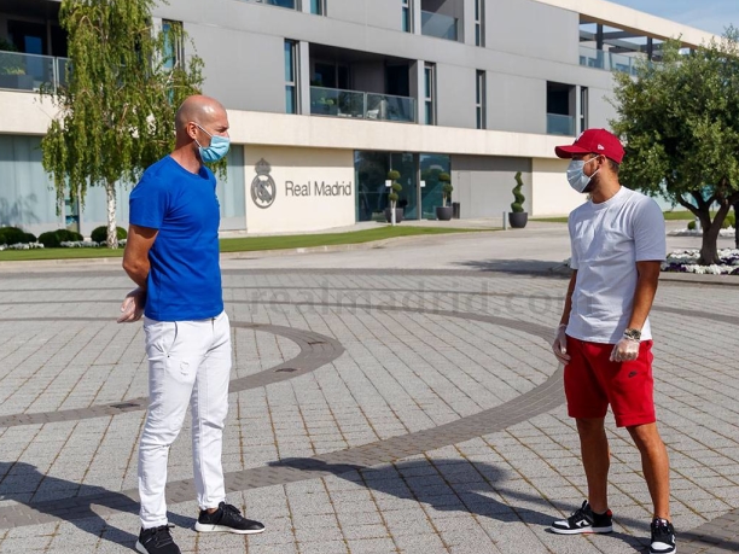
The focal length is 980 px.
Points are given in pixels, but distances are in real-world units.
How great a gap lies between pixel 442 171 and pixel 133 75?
19.6 m

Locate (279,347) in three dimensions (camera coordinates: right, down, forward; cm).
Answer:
(-96, 75, 1057)

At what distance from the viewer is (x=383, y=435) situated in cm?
660

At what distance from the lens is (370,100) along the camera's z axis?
39920 mm

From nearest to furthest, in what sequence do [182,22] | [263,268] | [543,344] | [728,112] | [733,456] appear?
[733,456] < [543,344] < [728,112] < [263,268] < [182,22]

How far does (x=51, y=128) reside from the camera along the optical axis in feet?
86.4

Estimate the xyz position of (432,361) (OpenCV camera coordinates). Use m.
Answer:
(0.62, 0.82, 9.50)

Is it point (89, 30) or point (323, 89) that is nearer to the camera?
point (89, 30)

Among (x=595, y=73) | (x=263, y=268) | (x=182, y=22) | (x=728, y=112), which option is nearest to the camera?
(x=728, y=112)

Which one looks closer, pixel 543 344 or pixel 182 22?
pixel 543 344

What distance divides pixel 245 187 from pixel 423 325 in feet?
81.9

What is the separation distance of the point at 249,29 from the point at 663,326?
2644 cm

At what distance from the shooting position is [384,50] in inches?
1581

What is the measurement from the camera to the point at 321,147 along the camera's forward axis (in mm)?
38613

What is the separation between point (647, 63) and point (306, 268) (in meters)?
8.43

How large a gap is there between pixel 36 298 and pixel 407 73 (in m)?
28.7

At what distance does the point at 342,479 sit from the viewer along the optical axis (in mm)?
5557

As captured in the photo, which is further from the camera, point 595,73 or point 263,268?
point 595,73

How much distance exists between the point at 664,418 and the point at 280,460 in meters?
2.77

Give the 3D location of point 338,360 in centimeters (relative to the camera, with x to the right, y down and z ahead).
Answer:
(-30, 82, 966)

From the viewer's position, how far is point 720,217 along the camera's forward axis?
1920 centimetres

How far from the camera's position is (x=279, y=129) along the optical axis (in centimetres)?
3614

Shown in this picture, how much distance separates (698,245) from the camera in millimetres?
28728
